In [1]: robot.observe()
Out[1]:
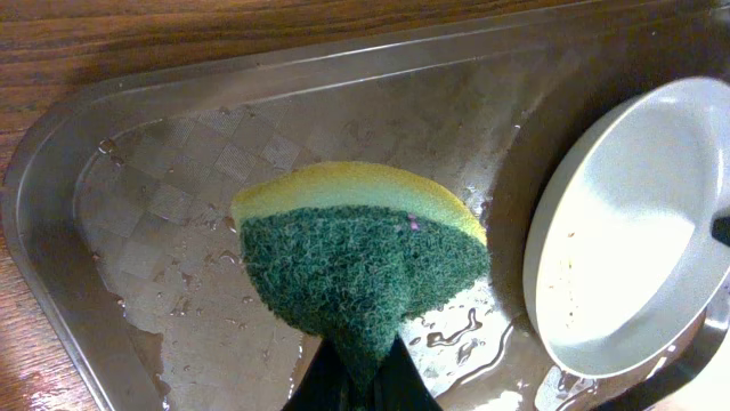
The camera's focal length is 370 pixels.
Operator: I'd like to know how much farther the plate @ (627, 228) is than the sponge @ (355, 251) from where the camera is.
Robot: 16.3 cm.
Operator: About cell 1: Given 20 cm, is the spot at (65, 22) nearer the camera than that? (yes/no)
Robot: Yes.
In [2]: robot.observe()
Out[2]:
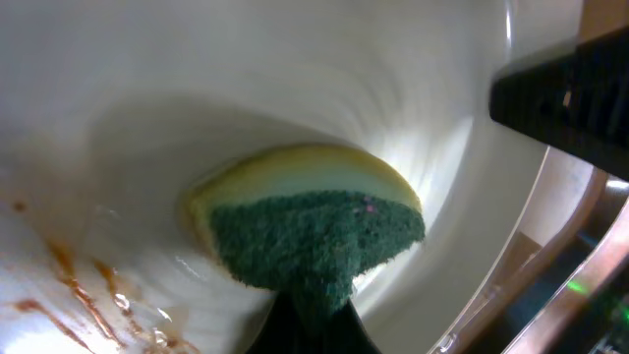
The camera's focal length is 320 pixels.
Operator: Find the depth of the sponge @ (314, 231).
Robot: 7.4 cm.
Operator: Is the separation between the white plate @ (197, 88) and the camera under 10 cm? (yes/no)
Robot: Yes.
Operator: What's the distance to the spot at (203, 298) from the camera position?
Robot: 9.0 cm.
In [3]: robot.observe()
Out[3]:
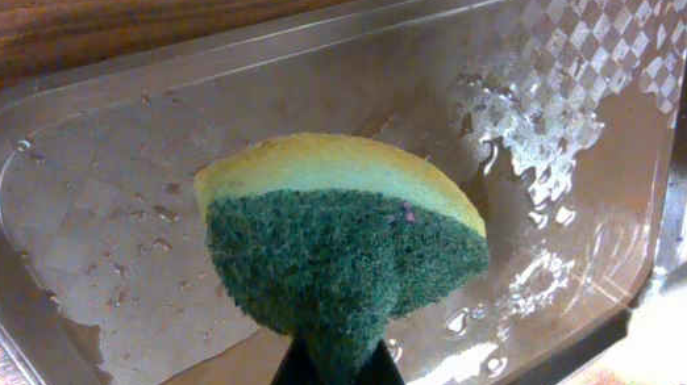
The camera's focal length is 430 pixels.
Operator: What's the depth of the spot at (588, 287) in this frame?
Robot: 32.6 cm.
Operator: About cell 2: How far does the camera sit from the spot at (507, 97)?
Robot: 11.7 cm.
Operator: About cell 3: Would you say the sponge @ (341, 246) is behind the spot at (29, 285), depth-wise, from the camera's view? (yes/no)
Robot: No.
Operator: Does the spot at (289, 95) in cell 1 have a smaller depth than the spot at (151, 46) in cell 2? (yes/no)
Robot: No.
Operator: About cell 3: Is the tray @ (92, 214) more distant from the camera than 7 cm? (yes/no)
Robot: Yes.
